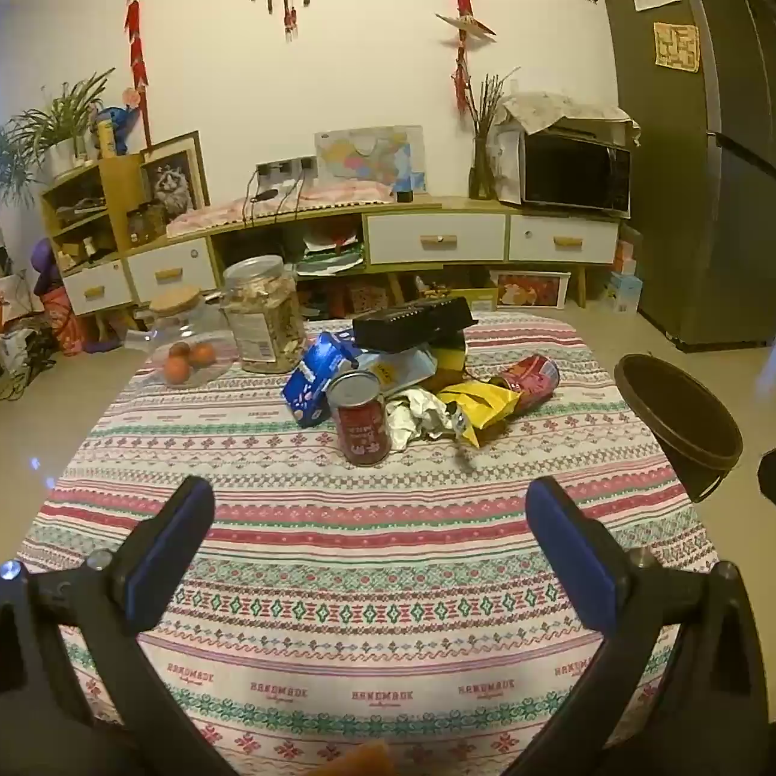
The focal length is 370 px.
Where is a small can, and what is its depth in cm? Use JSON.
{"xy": [352, 393], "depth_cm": 32.4}
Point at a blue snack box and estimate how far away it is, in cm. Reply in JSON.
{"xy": [329, 353], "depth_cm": 38.6}
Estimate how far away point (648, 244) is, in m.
1.069
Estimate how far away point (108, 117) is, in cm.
90.0
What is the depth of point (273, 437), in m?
0.395
